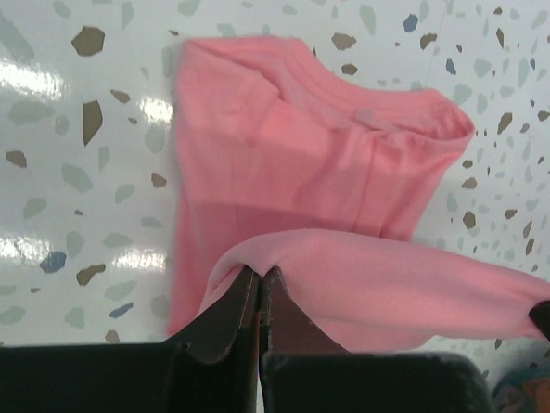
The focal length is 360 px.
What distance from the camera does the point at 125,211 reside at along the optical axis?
237 millimetres

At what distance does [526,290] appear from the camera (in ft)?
0.653

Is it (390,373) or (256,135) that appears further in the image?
(256,135)

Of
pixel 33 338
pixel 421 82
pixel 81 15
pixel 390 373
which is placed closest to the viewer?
pixel 390 373

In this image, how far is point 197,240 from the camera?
253 mm

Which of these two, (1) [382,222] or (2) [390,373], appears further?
(1) [382,222]

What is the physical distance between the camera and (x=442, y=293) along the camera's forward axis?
185 mm

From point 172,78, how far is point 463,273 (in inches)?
8.20

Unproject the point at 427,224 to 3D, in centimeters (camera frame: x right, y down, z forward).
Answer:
(14.4, 1.7, 33.9)

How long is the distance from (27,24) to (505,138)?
399 mm

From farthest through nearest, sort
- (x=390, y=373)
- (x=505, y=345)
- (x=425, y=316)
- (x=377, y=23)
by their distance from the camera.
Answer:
(x=505, y=345), (x=377, y=23), (x=425, y=316), (x=390, y=373)

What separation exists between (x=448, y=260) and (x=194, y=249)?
0.535 ft

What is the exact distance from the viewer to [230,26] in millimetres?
239

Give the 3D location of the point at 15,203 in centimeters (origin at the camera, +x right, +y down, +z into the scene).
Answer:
(-15.2, -0.2, 21.3)

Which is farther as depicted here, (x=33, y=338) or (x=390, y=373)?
(x=33, y=338)

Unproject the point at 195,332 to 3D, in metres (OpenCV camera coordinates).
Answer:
(-0.018, 0.028, 0.081)

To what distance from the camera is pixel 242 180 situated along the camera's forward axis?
25.7cm

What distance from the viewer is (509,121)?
354 millimetres

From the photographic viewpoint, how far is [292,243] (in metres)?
0.162

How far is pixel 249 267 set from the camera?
0.137 metres

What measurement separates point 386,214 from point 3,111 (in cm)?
27.7

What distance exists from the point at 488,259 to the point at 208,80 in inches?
13.46

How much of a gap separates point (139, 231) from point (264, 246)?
0.402ft
